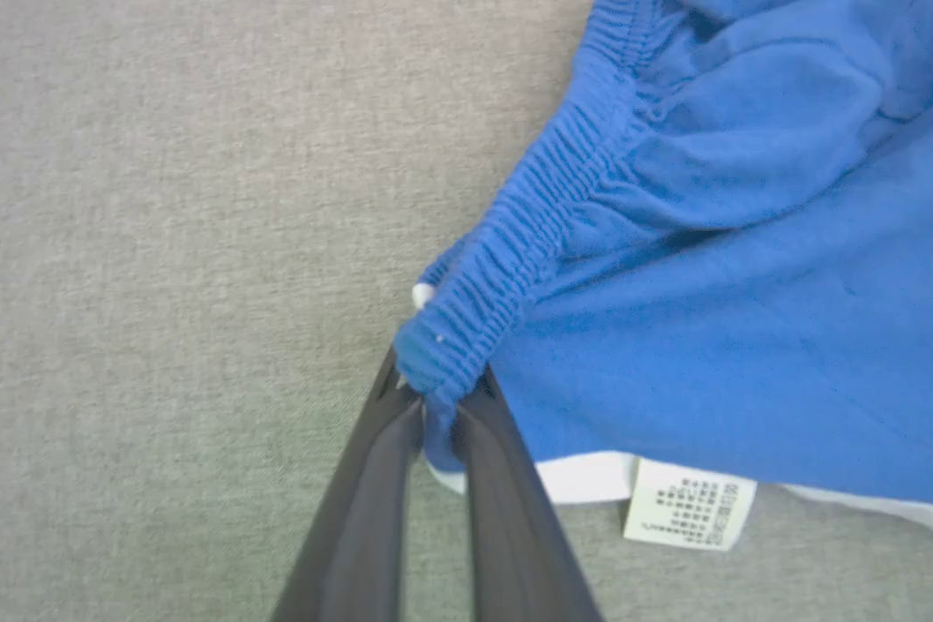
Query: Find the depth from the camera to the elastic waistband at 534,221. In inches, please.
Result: 4.5 inches
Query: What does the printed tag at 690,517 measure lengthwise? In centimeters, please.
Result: 3.0 centimeters
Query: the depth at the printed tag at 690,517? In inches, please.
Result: 4.3 inches
